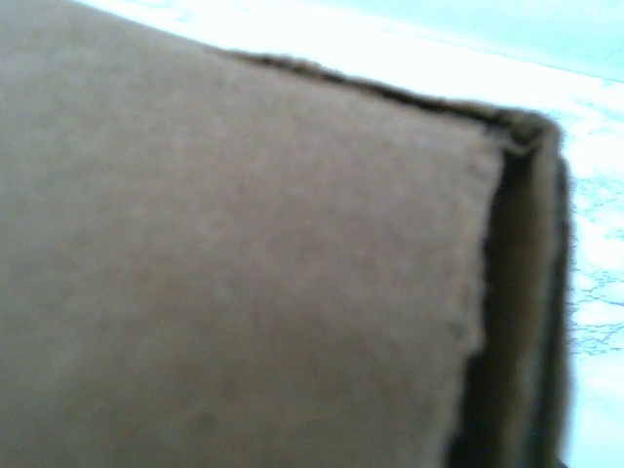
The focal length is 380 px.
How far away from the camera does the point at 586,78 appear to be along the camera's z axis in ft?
1.100

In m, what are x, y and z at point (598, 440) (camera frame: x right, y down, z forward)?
(0.128, 0.091, 0.170)

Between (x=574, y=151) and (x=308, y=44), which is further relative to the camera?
(x=308, y=44)

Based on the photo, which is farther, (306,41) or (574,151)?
(306,41)

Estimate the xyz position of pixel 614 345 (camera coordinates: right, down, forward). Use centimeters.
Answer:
(15.7, 5.6, 19.7)

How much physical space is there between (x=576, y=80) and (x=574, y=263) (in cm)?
20.2

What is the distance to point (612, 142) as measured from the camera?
0.290 m

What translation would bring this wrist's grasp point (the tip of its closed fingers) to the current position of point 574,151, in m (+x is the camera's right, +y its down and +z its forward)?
(0.192, -0.099, 0.185)

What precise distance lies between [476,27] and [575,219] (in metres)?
0.215

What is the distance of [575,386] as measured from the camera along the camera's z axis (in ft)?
0.597

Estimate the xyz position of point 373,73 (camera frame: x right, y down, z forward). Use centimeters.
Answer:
(4.9, -12.9, 30.0)

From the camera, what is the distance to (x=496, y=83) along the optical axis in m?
0.313

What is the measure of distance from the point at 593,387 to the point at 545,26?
1.045 ft

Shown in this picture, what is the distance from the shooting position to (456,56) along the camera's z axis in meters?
0.329

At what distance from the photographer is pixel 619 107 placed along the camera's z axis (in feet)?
1.043

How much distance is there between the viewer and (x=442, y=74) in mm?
311

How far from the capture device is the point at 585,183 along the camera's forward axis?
0.261 metres

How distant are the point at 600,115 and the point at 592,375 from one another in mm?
228

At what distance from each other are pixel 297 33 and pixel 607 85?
0.902ft

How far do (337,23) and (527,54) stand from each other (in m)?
0.184

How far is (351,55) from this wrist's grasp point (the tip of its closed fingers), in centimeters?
28.5

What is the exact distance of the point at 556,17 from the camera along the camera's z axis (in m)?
0.337
